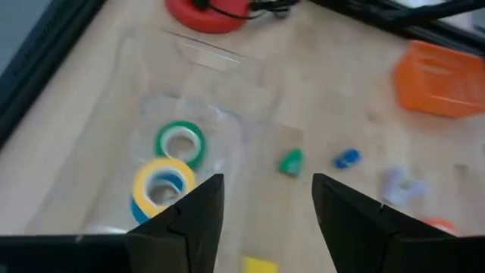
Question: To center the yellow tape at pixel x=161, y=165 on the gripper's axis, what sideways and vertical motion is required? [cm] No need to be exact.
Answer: 10 to the left; 6 down

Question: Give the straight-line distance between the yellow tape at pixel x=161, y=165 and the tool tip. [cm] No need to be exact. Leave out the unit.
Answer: 17

